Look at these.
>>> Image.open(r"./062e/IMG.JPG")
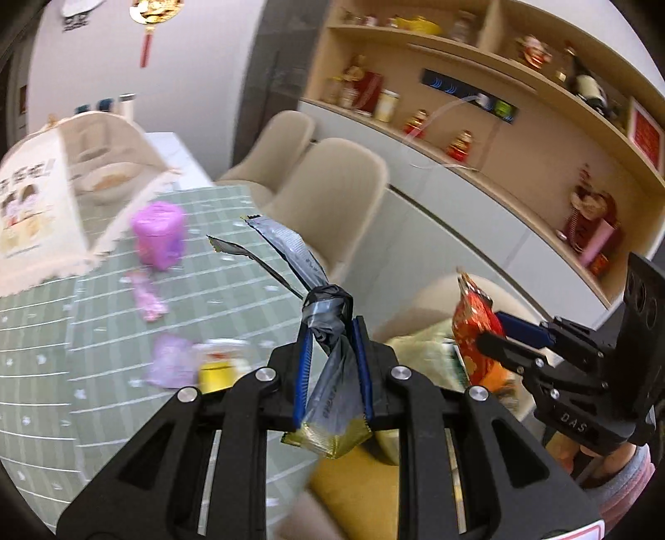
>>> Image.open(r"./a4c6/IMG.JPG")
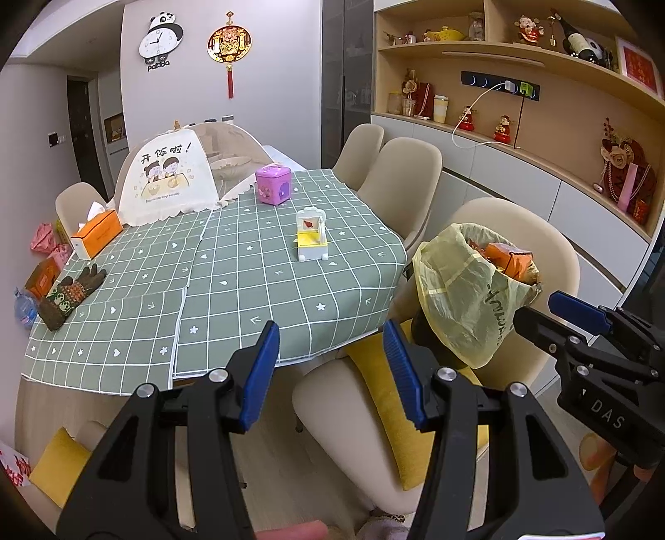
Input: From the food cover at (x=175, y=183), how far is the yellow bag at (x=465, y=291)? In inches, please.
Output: 30.8
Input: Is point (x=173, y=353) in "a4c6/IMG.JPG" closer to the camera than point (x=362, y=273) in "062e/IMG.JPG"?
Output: yes
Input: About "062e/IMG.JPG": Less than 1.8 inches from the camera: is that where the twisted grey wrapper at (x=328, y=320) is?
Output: no
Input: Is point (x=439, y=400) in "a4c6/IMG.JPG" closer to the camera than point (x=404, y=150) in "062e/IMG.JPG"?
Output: yes
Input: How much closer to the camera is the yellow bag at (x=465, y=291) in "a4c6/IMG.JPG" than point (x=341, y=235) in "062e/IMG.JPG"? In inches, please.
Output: 21.8
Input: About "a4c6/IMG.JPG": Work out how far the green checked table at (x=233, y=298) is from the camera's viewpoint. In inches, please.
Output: 15.4
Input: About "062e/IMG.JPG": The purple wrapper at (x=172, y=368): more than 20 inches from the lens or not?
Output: no
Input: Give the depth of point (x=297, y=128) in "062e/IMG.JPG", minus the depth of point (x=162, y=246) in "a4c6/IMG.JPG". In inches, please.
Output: 23.9
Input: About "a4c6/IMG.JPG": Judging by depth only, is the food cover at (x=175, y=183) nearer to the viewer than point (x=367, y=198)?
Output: yes
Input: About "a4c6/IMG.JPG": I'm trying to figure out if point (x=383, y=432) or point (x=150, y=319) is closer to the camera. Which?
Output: point (x=150, y=319)
